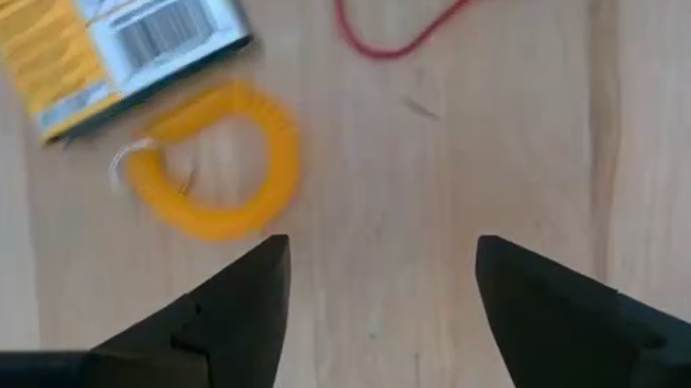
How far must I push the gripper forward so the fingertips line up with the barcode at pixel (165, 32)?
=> In the gripper's forward direction, the gap from the tips to the barcode at pixel (165, 32) measures 4.7 centimeters.
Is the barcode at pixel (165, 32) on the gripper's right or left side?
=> Measured against the claw, the barcode at pixel (165, 32) lies left.
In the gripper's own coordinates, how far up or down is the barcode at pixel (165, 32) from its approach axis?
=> For the arm to point straight at the barcode at pixel (165, 32), its up/down shift in the end effector's frame is 4.7 centimeters up.
